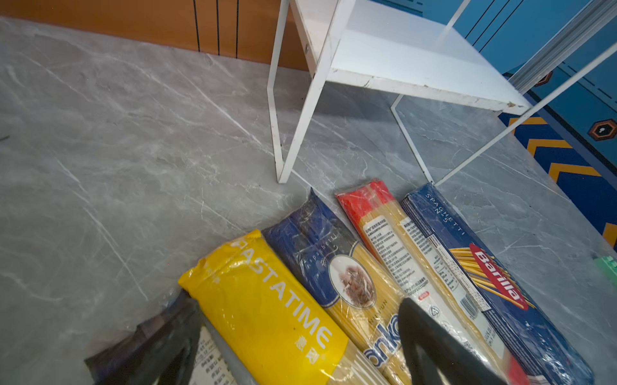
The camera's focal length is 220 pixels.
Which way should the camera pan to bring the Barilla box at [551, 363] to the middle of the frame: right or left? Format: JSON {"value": "right"}
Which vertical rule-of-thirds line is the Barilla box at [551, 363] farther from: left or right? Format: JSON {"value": "left"}
